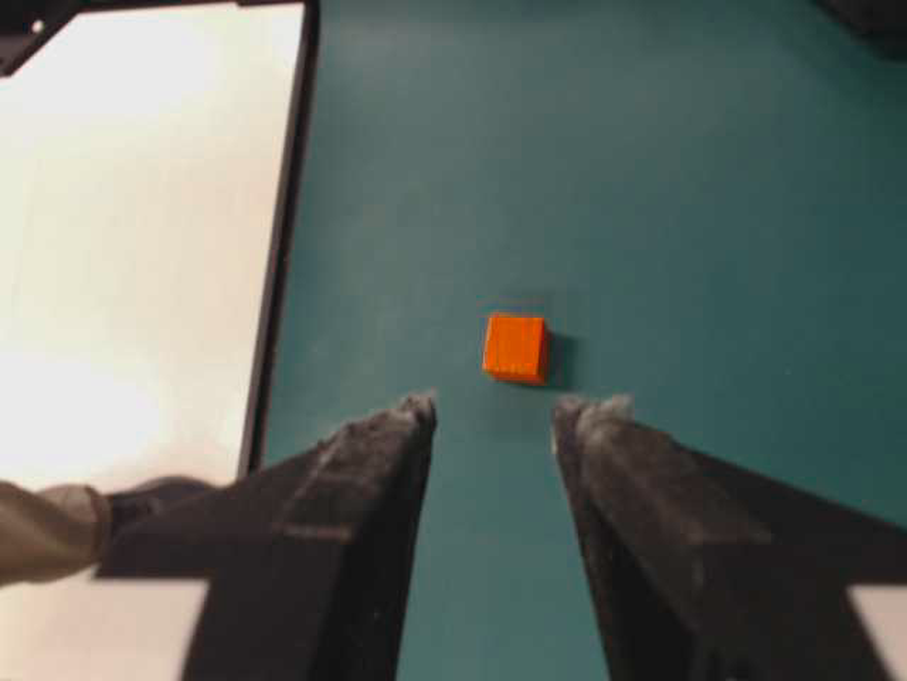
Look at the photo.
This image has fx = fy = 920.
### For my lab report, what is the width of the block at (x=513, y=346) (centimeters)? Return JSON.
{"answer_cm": 2.7}

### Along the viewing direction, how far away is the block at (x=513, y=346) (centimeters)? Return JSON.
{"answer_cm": 39.9}

